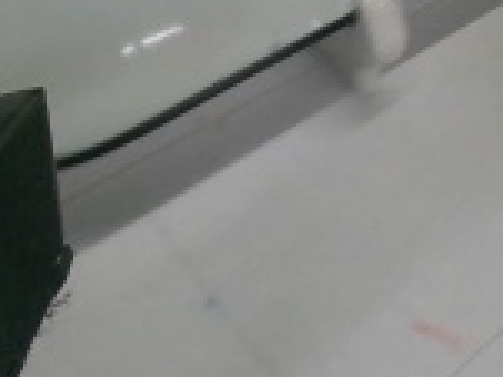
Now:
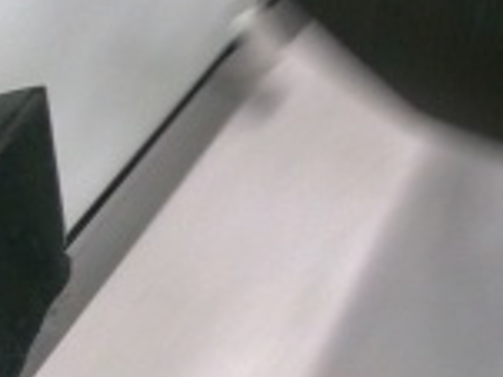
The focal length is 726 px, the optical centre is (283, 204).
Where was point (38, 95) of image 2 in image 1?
on the gripper
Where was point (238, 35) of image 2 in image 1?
out of view
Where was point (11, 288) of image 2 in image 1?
on the gripper
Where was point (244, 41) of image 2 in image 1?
out of view
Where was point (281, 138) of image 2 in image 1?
out of view
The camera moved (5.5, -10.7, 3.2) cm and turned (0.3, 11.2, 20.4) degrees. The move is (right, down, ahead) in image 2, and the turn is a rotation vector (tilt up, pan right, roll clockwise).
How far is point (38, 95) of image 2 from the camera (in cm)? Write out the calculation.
In image 1: it moves with the camera, so can't triangulate
Depth by eye ≈ 9.9 cm
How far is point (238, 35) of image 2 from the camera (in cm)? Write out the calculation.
In image 1: out of view, so can't triangulate
Depth by eye ≈ 25.6 cm
